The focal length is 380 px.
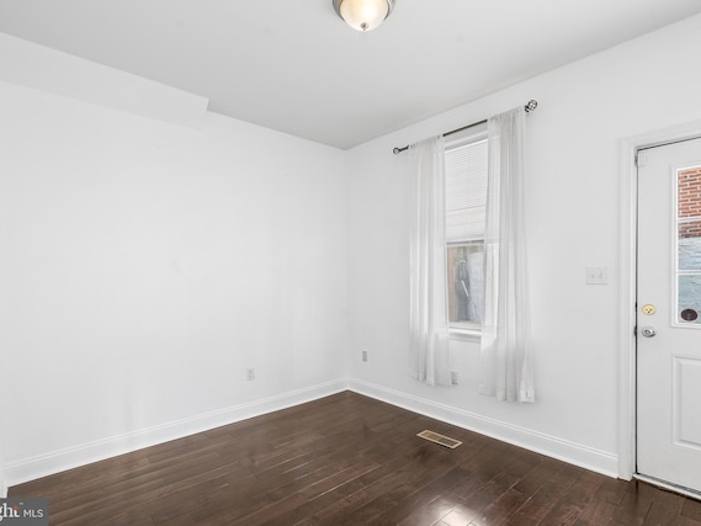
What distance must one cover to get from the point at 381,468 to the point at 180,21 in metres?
3.20

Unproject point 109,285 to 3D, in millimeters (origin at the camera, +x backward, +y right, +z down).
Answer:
(-3003, -1863, 172)

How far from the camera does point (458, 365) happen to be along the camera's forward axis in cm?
347

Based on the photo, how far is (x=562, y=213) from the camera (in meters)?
2.81

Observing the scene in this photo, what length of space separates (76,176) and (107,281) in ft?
2.63

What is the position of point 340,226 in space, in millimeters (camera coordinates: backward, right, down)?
(-4604, -115, -442)

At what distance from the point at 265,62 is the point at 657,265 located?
300 centimetres

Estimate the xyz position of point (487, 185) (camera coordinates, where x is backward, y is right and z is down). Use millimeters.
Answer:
(-3189, 1144, -648)

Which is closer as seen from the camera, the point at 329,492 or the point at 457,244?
the point at 329,492

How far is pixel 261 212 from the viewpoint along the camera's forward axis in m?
3.92

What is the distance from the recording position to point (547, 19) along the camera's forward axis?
2.30 metres

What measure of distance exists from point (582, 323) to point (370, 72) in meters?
2.42

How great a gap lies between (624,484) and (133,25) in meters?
4.23

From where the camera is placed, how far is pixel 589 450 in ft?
8.72

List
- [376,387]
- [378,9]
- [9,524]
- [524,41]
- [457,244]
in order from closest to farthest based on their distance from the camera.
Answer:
[9,524], [378,9], [524,41], [457,244], [376,387]

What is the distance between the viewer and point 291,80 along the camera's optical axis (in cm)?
304

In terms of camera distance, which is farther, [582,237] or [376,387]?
[376,387]

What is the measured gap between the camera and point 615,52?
2.55 metres

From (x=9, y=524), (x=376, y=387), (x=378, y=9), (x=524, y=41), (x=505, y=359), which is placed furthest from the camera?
(x=376, y=387)

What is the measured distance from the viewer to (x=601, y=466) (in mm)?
2600

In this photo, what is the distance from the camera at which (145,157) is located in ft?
10.5

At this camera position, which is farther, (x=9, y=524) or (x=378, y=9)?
(x=378, y=9)

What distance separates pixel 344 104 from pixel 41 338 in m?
2.96
